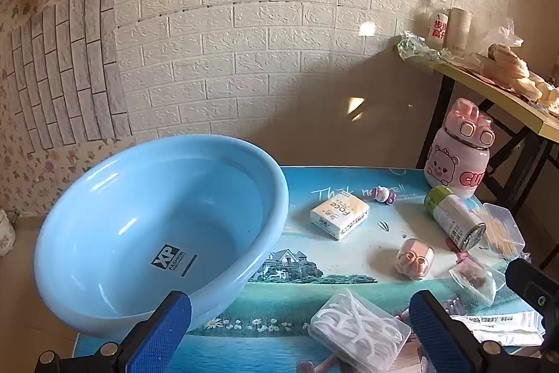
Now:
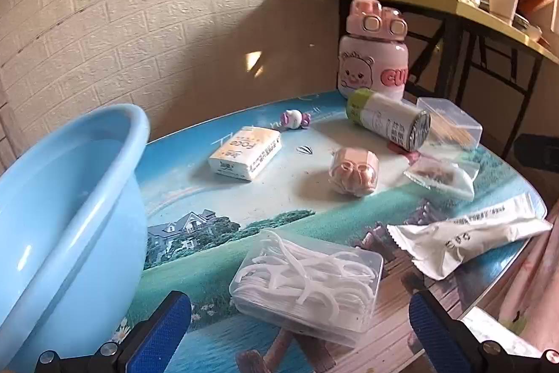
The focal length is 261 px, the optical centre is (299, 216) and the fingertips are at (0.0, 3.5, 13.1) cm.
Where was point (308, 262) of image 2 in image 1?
[365, 318]
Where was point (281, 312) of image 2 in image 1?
[338, 344]
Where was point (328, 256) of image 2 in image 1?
[378, 318]
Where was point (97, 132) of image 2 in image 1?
[229, 159]
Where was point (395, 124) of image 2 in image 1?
[457, 227]
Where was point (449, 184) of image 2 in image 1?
[478, 288]
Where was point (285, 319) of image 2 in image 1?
[338, 349]
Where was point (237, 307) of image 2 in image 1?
[308, 331]
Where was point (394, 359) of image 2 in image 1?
out of view
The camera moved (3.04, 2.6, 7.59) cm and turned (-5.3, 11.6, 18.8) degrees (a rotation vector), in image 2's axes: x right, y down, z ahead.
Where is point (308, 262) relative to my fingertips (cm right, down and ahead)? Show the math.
Match in image 1: (365, 318)
Lens distortion: too large to triangulate
Estimated depth ≈ 14.4 cm
Right of the camera = (x - centre x) · depth / focal length = (308 - 299) · 14.4 / 261 = 0.5 cm
Down from the camera = (y - centre y) · depth / focal length = (262 - 216) · 14.4 / 261 = 2.5 cm
Offset = (right, down, depth) - fingertips = (0.5, 2.5, 14.4) - (0.0, 3.5, 13.1) = (0.5, -1.0, 1.3) cm
If I closed now, would that point be between the fingertips? no
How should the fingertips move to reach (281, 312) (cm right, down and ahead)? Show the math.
Match in image 1: (338, 344)
Lens distortion: too large to triangulate
Estimated depth ≈ 12.6 cm
Right of the camera ≈ -0.9 cm
Down from the camera ≈ 4.9 cm
Offset = (right, down, depth) - fingertips = (-0.9, 4.9, 12.6) - (0.0, 3.5, 13.1) = (-0.9, 1.4, -0.5) cm
If I closed now, would that point be between the fingertips? maybe
